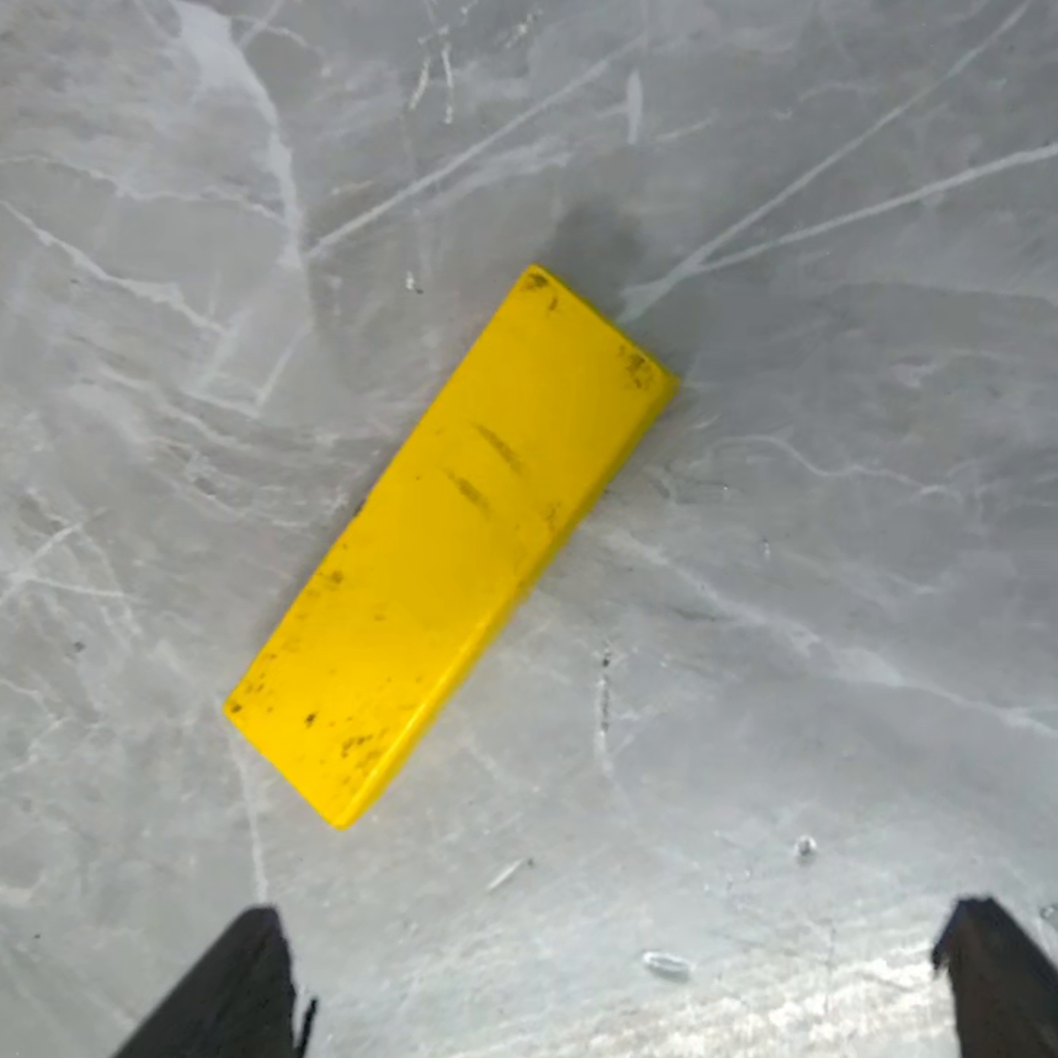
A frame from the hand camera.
Query: Tell me the width of the yellow block in the real world.
Result: Just about 30 mm.
Query: Please, the length of the yellow block?
Result: close to 90 mm
Query: What's the camera's distance to the yellow block?
Result: It's 160 mm away.
